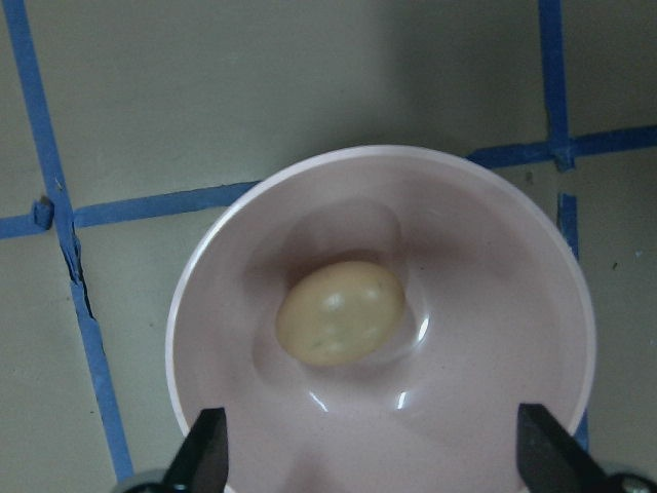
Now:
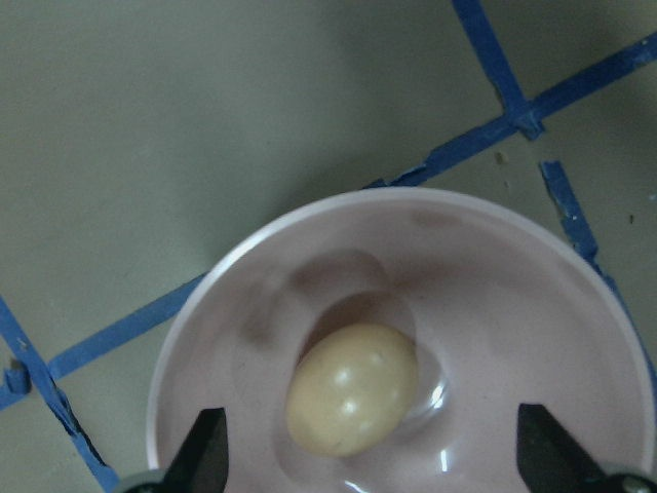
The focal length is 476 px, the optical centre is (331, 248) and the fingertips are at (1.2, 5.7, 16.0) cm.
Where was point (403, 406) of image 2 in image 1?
[376, 342]
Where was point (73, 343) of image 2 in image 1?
[104, 201]
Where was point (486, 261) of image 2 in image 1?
[492, 252]
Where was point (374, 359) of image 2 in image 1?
[368, 294]
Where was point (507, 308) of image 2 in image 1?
[493, 298]
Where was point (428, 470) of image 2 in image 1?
[384, 404]
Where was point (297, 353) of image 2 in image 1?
[302, 271]
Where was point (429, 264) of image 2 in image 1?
[441, 241]
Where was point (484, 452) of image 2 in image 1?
[436, 403]
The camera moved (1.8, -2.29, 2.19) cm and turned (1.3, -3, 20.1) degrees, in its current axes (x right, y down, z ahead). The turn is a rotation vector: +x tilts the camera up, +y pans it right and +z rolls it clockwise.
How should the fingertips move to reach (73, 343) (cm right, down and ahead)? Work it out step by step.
Match in image 1: (104, 201)
Lens distortion: small
With the camera's turn undone = (104, 201) rotated by (-1.3, 3, -20.1) degrees = (133, 287)
Parallax in x = 133 - 73 = 60 px
Pixels from centre = 133 - 331 = -198 px
Depth = (focal length * move right - pixels from centre * move ahead) / parallax = (476 * 1.8 - (-198) * 2.19) / 60 = (856.8 - (-433.62)) / 60 = 1290.42 / 60 = 21.5 cm
Right of the camera = (x - centre x) * depth / focal length = (73 - 331) * 21.5 / 476 = -11.7 cm
Down from the camera = (y - centre y) * depth / focal length = (343 - 248) * 21.5 / 476 = 4.3 cm
From the fingertips = (right, down, depth) - fingertips = (-11.7, 4.3, 21.5) - (1.2, 5.7, 16.0) = (-12.9, -1.4, 5.5) cm
Between the fingers? no
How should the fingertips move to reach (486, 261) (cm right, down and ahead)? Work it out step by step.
Match in image 1: (492, 252)
Lens distortion: small
With the camera's turn undone = (492, 252) rotated by (-1.3, 3, -20.1) degrees = (513, 202)
Parallax in y = 202 - 261 = -59 px
Pixels from centre = 202 - 248 = -46 px
Depth = (focal length * move down - pixels from centre * move ahead) / parallax = (476 * (-2.29) - (-46) * 2.19) / (-59) = (-1090.04 - (-100.74)) / (-59) = -989.3 / (-59) = 16.8 cm
Right of the camera = (x - centre x) * depth / focal length = (486 - 331) * 16.8 / 476 = 5.5 cm
Down from the camera = (y - centre y) * depth / focal length = (261 - 248) * 16.8 / 476 = 0.5 cm
From the fingertips = (right, down, depth) - fingertips = (5.5, 0.5, 16.8) - (1.2, 5.7, 16.0) = (4.3, -5.2, 0.8) cm
Between the fingers? no
